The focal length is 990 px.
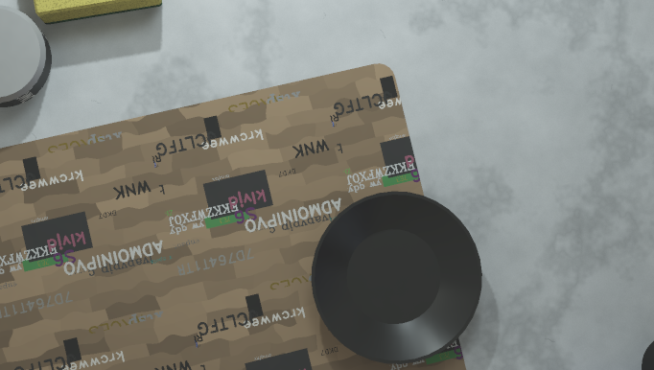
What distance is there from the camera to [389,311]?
2.902ft

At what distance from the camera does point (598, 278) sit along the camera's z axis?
0.908 m

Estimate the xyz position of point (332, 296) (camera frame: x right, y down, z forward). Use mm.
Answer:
(5, 98, 871)

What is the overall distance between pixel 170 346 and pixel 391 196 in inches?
9.26

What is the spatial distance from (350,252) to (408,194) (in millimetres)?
73

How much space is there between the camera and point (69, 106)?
87.6 cm

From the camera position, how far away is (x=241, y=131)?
88.7 centimetres

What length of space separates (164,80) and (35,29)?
4.67 inches

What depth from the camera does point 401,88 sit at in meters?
0.903

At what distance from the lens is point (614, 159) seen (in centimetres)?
91.7

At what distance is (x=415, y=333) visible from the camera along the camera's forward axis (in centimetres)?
87.9

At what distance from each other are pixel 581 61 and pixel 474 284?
231 mm

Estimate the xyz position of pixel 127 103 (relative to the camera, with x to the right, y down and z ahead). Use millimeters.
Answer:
(-178, -73, 880)

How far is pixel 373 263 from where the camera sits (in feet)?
2.906

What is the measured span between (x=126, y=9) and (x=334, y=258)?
288mm

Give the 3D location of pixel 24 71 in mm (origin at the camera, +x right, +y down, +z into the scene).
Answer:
(-258, -97, 840)

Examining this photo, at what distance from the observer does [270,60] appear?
2.933 ft
